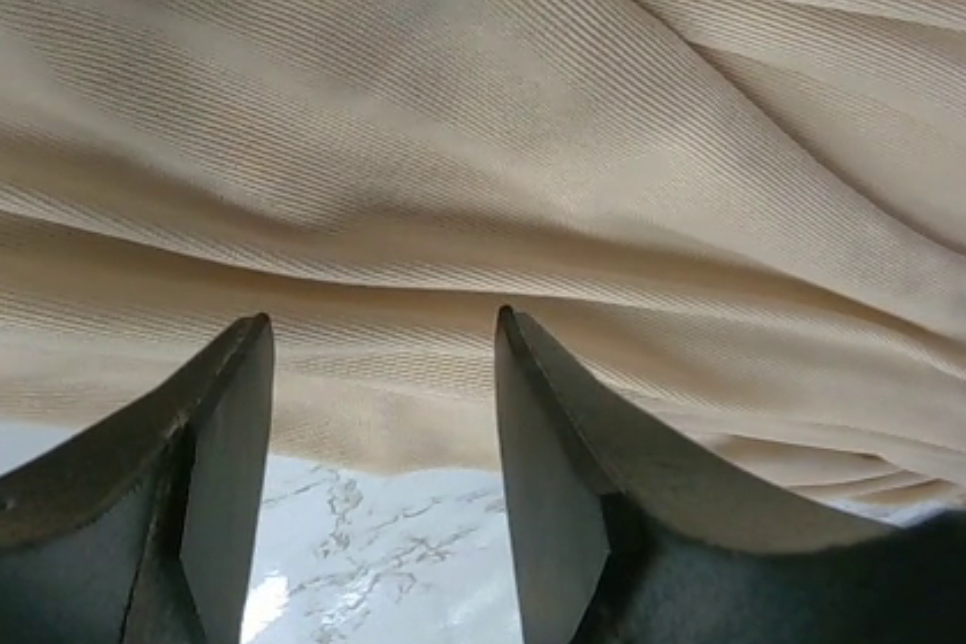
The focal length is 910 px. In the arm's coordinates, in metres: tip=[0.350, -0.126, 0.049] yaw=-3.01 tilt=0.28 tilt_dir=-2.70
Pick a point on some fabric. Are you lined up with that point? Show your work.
Fabric: at (106, 8)
Spot straight below the gripper: (330, 187)
Error right in the picture ~ -0.032 m
Error up in the picture ~ 0.046 m
Picture right, in the arm's axes = (cos(yaw), sin(yaw)) = (cos(-3.01), sin(-3.01)) = (-0.991, -0.131)
Picture up, in the arm's axes = (-sin(yaw), cos(yaw)) = (0.131, -0.991)
Move = error right * picture right + error up * picture up = -0.032 * (-0.991, -0.131) + 0.046 * (0.131, -0.991) = (0.038, -0.041) m
Target = tip + move = (0.350, -0.126) + (0.038, -0.041) = (0.388, -0.167) m
Distance to move = sqrt(0.038**2 + (-0.041)**2) = 0.056 m
Lined up (within 0.02 m)? 0.056 >= 0.02, so no
